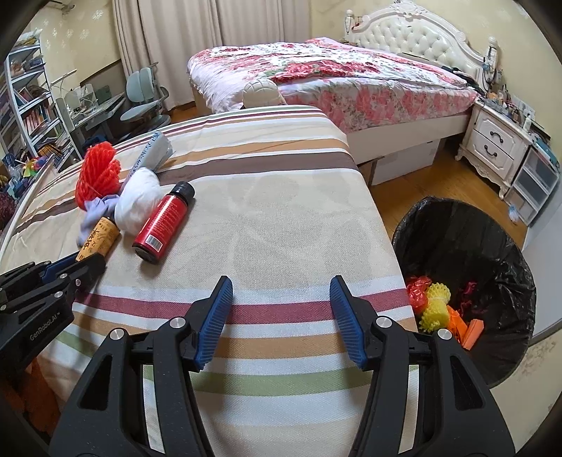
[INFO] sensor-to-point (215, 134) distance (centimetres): 26
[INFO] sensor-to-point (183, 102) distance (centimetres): 219
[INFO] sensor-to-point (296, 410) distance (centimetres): 8
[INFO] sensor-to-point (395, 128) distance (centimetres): 77
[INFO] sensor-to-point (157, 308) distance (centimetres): 12
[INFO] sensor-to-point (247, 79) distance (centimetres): 50
